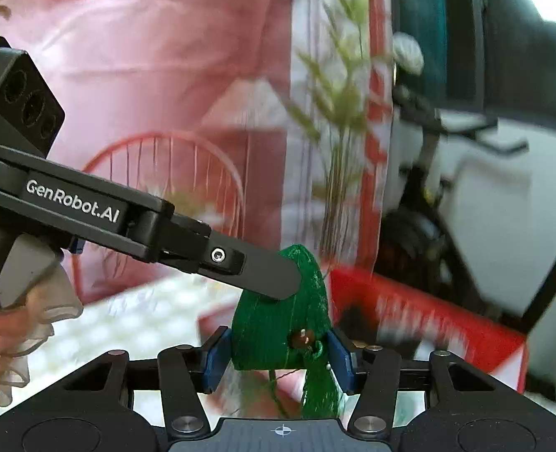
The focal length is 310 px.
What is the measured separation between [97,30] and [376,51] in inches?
30.98

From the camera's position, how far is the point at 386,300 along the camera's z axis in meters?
0.392

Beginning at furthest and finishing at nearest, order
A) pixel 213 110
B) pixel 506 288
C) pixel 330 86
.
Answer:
pixel 506 288 → pixel 330 86 → pixel 213 110

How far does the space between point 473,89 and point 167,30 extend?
1.288 m

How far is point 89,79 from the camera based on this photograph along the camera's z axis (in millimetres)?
498

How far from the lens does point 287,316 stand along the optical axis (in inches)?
4.92

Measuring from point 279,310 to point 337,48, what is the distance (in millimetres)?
868

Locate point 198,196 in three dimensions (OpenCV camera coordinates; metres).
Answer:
(-0.184, -0.070, 0.703)

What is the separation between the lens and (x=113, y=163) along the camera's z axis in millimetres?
577

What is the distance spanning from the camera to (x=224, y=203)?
744 mm

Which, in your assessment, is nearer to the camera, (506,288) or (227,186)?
(227,186)

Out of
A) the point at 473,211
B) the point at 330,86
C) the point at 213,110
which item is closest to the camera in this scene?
the point at 213,110

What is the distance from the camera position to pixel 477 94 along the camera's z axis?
1.100m

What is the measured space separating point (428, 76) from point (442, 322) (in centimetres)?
149.2

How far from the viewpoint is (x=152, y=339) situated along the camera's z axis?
17.48 inches

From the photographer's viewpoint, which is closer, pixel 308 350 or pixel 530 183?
pixel 308 350

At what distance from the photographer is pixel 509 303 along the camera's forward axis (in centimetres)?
94.5

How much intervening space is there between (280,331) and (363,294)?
1.052 feet

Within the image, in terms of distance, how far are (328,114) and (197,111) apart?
37.1cm

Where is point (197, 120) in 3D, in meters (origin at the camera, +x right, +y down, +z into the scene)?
(-0.178, -0.238, 0.650)

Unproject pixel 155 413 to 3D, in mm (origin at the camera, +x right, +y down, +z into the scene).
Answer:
(-152, 224, 305)

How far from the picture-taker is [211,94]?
64.7 centimetres

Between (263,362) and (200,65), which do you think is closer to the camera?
(263,362)
